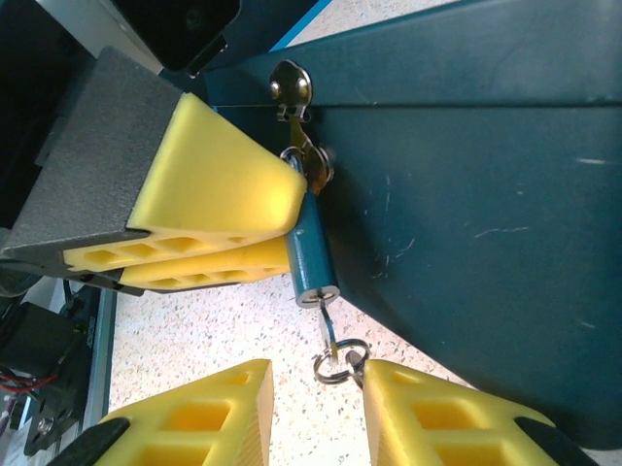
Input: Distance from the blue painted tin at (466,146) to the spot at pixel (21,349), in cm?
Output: 43.5
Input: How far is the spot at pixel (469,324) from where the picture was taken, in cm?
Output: 7.9
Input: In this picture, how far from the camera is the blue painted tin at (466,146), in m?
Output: 0.065
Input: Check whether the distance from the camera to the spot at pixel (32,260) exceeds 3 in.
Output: yep
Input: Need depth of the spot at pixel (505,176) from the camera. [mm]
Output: 61
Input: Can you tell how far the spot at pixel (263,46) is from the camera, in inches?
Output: 24.4
